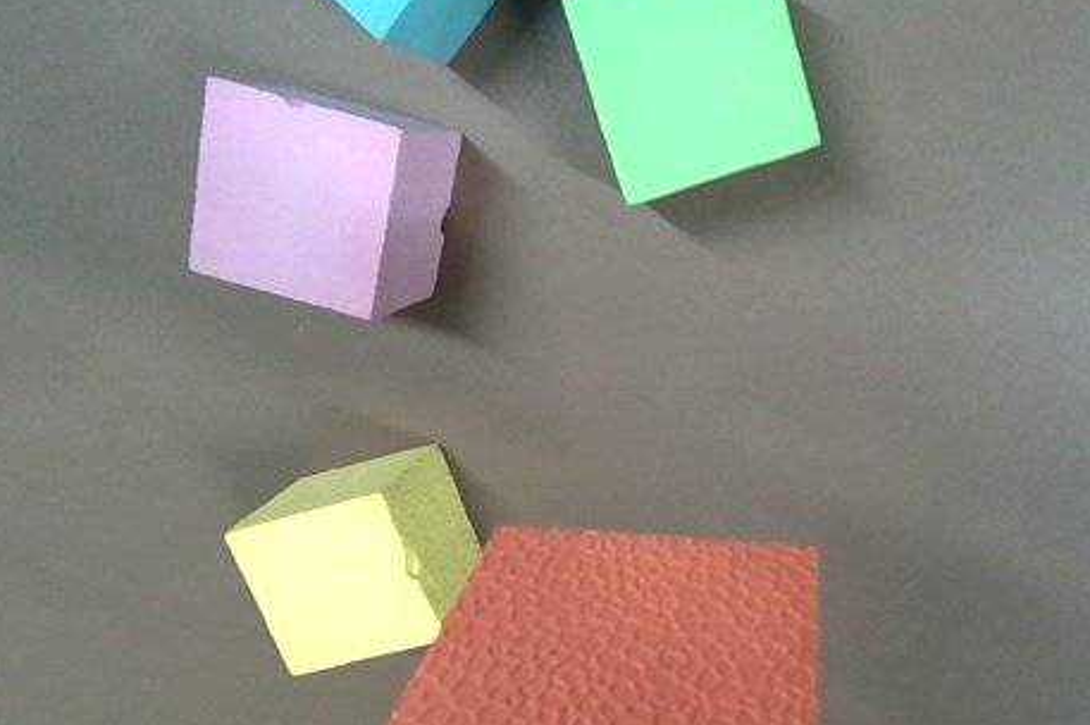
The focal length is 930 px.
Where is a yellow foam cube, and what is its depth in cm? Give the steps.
Pixel: (358, 556)
Opposite edges: (259, 604), (469, 520)
Size in the image = √((469 − 259)² + (604 − 520)²) = 226 px
Real size ≈ 8.3 cm
Depth = focal length × real size ÷ size in the image = 930 × 8.3 ÷ 226 = 34.2 cm
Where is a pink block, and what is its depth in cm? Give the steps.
Pixel: (323, 203)
Opposite edges: (198, 175), (442, 230)
Size in the image = √((442 − 198)² + (230 − 175)²) = 250 px
Real size ≈ 7.9 cm
Depth = focal length × real size ÷ size in the image = 930 × 7.9 ÷ 250 = 29.4 cm
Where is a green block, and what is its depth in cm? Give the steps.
Pixel: (688, 44)
Opposite edges: (592, 99), (792, 35)
Size in the image = √((792 − 592)² + (99 − 35)²) = 210 px
Real size ≈ 5.9 cm
Depth = focal length × real size ÷ size in the image = 930 × 5.9 ÷ 210 = 26.1 cm
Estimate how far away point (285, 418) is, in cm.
36.9
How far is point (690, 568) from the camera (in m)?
0.15
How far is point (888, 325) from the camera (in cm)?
34.0
